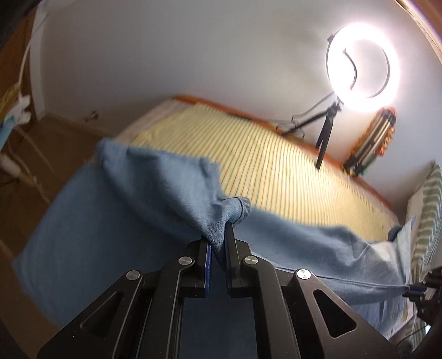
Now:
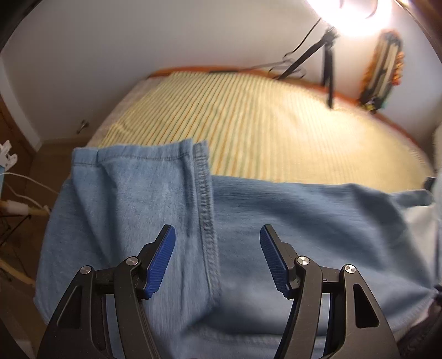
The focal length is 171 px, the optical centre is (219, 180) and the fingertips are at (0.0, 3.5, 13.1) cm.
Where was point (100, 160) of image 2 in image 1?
[131, 155]
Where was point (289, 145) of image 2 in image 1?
[280, 192]
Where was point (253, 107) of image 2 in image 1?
[259, 155]
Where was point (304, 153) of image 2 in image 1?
[290, 200]
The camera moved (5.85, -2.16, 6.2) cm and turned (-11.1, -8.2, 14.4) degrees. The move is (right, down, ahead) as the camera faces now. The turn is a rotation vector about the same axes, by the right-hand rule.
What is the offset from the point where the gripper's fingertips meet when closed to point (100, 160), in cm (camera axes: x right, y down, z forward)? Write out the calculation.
Match in image 1: (131, 155)
Lens distortion: too large to triangulate
Depth ~ 20.7 cm
Right of the camera ~ -17.7 cm
Down from the camera ~ -3.0 cm
From the fingertips = (right, down, depth) - fingertips = (-17.7, -3.0, 20.7) - (0.0, 3.5, 13.1) = (-17.7, -6.5, 7.6) cm
Between the fingers? no
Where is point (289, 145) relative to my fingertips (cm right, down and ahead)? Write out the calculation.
Match in image 1: (280, 192)
Lens distortion: small
Without the rotation = (280, 192) rotated by (11.1, 8.2, -14.4) degrees = (307, 139)
Shift in x = 307 - 289 = 18 px
Pixels from centre = 307 - 219 = 88 px
Depth = (focal length * move right - pixels from centre * move ahead) / shift = (171 * 5.85 - 88 * 6.2) / 18 = (1000.35 - 545.6) / 18 = 454.75 / 18 = 25.3 cm
Right of the camera ~ 11.2 cm
Down from the camera ~ -5.6 cm
From the fingertips = (right, down, depth) - fingertips = (11.2, -5.6, 25.3) - (0.0, 3.5, 13.1) = (11.2, -9.1, 12.2) cm
Between the fingers? no
